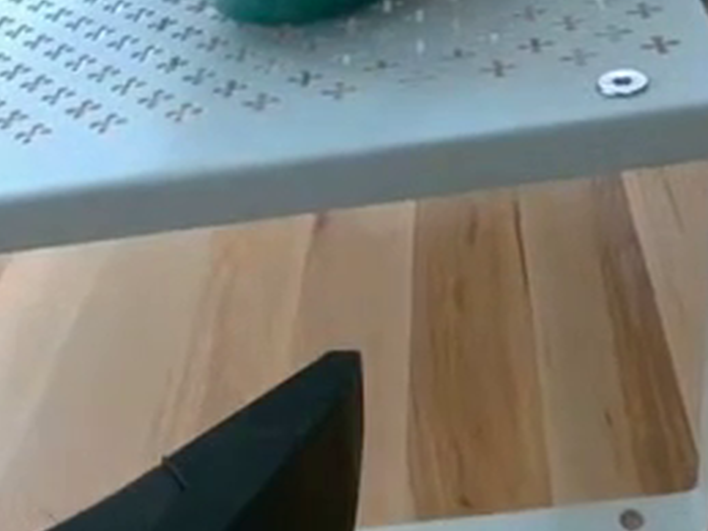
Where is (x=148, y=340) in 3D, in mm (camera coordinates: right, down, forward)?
(-76, 28, 349)

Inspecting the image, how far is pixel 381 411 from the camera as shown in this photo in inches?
11.55

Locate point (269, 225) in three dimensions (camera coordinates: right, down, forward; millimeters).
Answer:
(-35, -17, 389)

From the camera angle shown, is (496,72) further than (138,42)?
No

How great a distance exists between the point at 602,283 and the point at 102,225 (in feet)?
0.652

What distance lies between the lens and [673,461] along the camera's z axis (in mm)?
252

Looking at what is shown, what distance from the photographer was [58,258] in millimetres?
403

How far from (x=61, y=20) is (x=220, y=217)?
0.332 feet

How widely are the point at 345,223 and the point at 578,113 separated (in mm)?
231

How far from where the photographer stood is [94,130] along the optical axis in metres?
0.185

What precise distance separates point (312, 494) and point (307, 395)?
0.012 meters

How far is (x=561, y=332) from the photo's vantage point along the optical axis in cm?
30.1

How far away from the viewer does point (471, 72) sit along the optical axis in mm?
171

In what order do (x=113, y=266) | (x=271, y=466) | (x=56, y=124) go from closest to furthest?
(x=271, y=466), (x=56, y=124), (x=113, y=266)

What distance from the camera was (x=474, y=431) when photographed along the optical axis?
0.278 meters

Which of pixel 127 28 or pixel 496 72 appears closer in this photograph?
pixel 496 72

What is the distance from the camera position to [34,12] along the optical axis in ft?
0.808

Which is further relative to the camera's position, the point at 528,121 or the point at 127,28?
the point at 127,28

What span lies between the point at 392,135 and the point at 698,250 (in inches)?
7.84

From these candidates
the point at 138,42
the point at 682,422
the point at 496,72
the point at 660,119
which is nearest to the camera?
the point at 660,119

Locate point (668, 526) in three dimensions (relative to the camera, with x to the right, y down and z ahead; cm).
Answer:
(8.6, 7.2, 23.5)

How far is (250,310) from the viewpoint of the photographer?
0.348 metres

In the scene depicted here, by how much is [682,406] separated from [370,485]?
3.91 inches
